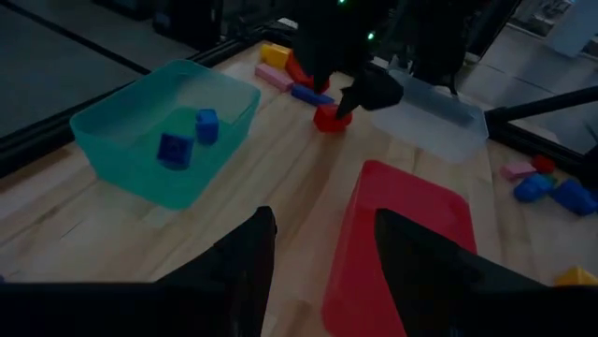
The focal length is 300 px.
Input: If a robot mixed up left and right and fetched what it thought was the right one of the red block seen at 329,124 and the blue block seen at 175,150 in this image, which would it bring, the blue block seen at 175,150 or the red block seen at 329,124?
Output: the blue block
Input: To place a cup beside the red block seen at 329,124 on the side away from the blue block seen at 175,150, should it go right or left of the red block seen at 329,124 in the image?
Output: right
